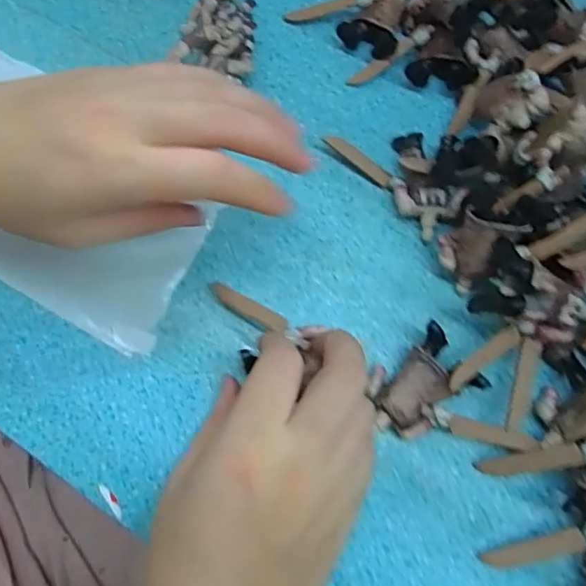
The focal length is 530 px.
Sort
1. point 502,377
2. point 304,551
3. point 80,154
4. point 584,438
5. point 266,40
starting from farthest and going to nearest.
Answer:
point 266,40 > point 502,377 > point 584,438 > point 304,551 > point 80,154

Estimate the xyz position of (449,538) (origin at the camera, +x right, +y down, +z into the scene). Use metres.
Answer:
(0.071, 0.112, 0.273)

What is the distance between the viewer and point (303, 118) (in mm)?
310

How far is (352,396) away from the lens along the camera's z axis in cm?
22.1

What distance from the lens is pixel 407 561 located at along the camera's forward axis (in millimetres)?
269

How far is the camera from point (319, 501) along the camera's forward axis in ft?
0.70

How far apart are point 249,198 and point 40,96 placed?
92 mm

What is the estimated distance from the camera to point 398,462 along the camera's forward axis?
0.28m

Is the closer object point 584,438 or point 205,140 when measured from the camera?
point 205,140

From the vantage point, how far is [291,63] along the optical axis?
32.3 cm

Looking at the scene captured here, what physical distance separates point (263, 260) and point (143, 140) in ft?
0.39

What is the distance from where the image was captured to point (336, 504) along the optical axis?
220 millimetres

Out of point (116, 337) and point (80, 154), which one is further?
point (116, 337)

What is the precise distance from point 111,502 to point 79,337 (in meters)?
0.08

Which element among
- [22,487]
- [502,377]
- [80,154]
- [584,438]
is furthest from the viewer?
[22,487]

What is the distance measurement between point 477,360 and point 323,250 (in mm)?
94

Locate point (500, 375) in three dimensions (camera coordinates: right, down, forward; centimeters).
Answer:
(10.4, 4.0, 29.2)

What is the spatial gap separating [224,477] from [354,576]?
100 mm

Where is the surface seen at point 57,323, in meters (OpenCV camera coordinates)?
(-0.128, 0.016, 0.278)

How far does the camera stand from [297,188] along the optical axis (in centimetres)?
30.2

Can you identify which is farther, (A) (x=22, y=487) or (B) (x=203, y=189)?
(A) (x=22, y=487)

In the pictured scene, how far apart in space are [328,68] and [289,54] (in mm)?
28

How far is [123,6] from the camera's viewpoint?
0.32 metres
